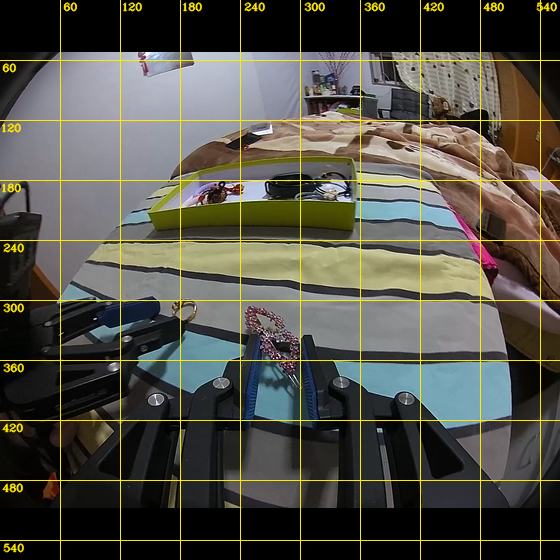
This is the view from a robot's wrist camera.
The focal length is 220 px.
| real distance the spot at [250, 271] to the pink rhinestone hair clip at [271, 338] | 7.4 centimetres |
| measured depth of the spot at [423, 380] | 10.3 centimetres |
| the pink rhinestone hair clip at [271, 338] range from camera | 13.2 centimetres |
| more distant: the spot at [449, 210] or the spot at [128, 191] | the spot at [128, 191] |
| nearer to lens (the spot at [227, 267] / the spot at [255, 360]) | the spot at [255, 360] |
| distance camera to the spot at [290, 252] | 19.4 centimetres |
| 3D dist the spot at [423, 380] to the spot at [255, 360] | 10.4 centimetres |
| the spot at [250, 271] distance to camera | 18.7 centimetres |
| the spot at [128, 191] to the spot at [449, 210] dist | 167.1 centimetres |
